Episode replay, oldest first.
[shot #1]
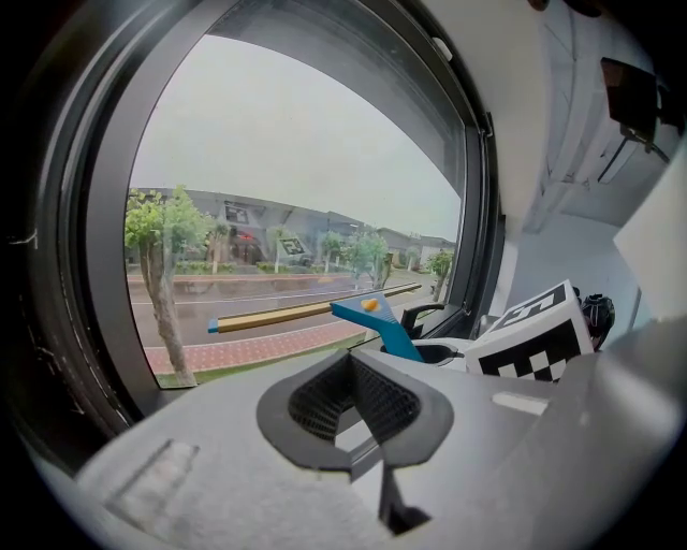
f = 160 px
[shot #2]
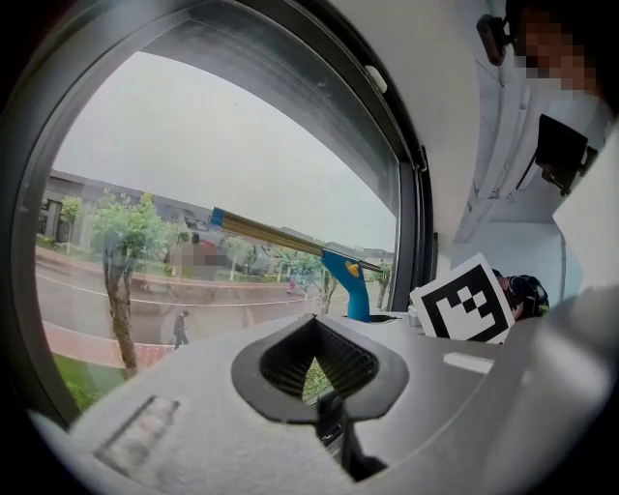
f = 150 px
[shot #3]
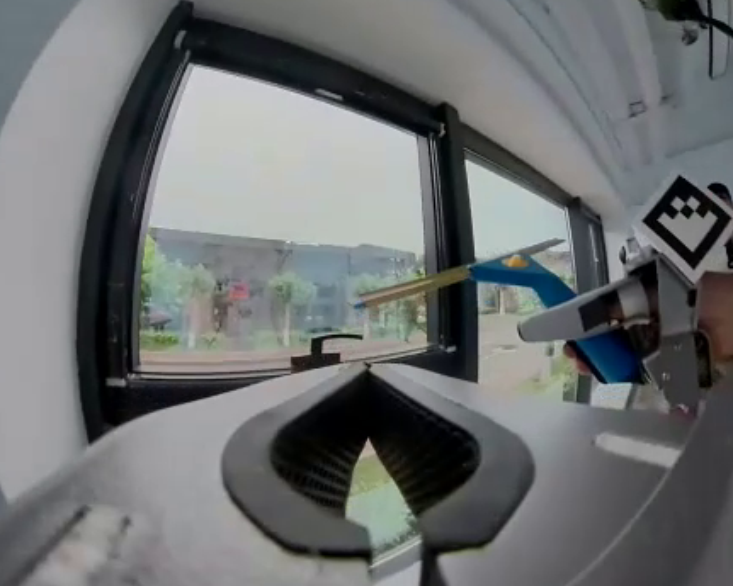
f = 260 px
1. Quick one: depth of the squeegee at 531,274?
Close to 21.5 cm.
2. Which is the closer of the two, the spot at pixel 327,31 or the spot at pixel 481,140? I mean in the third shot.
the spot at pixel 327,31
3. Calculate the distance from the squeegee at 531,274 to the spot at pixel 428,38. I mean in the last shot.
Estimated: 71.2 cm.
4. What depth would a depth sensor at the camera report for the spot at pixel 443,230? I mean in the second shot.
143.7 cm.
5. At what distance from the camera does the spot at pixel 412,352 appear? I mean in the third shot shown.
Somewhere near 71.1 cm.
